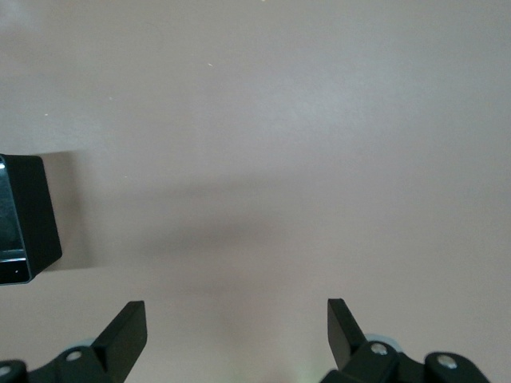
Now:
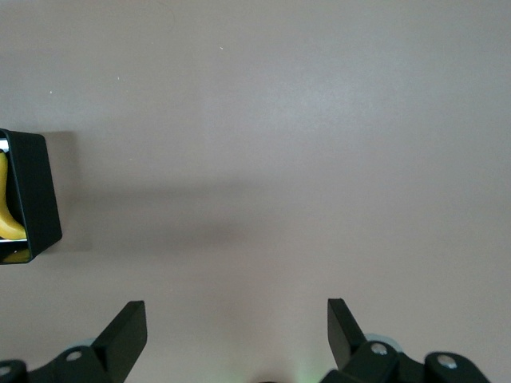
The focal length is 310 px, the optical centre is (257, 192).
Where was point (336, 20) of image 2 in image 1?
[323, 32]
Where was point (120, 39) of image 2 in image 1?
[112, 60]
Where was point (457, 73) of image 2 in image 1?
[448, 79]
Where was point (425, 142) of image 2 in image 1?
[418, 149]
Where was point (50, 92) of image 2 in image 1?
[46, 114]
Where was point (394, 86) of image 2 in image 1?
[385, 95]
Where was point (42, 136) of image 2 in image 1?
[40, 158]
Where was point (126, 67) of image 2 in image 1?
[118, 87]
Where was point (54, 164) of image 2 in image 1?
[52, 184]
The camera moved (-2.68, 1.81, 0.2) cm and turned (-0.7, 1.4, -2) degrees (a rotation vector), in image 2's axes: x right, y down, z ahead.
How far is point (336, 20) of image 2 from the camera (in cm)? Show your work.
Match in image 1: (323, 32)
Lens distortion: small
With the camera's turn undone = (323, 32) rotated by (0.7, -1.4, 2) degrees = (321, 30)
Shift in x = 321 − 336 = -15 px
Pixels from centre = 321 − 257 = 64 px
Depth = (focal length × move right − pixels from centre × move ahead) ÷ shift = (310 × (-2.68) − 64 × 0.2) ÷ (-15) = (-830.8 − 12.8) ÷ (-15) = -843.6 ÷ (-15) = 56.2 cm
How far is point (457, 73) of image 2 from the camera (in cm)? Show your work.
Match in image 1: (448, 79)
Lens distortion: small
With the camera's turn undone = (448, 79) rotated by (0.7, -1.4, 2) degrees = (442, 83)
Shift in x = 442 − 457 = -15 px
Pixels from centre = 442 − 257 = 185 px
Depth = (focal length × move right − pixels from centre × move ahead) ÷ shift = (310 × (-2.68) − 185 × 0.2) ÷ (-15) = (-830.8 − 37) ÷ (-15) = -867.8 ÷ (-15) = 57.9 cm
